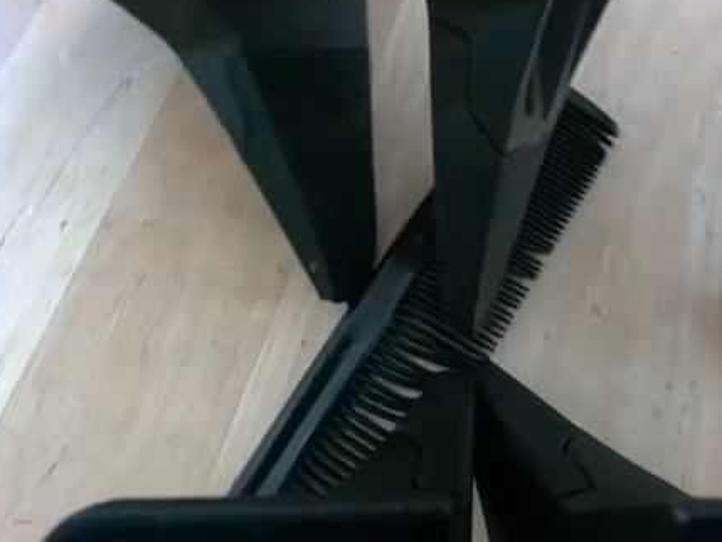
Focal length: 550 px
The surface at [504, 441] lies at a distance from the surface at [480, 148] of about 4.3 centimetres.
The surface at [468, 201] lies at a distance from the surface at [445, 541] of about 5.8 centimetres.
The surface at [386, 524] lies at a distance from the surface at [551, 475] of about 3.3 centimetres.
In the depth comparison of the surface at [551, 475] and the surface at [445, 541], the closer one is the surface at [445, 541].
